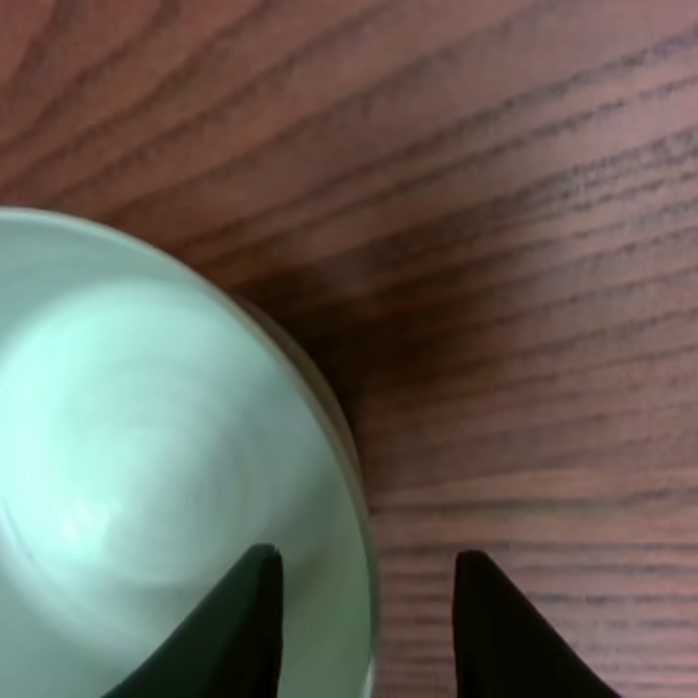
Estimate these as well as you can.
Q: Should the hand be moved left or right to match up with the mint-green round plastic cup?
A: Left.
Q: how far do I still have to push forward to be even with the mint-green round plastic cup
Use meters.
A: It's 0.052 metres.
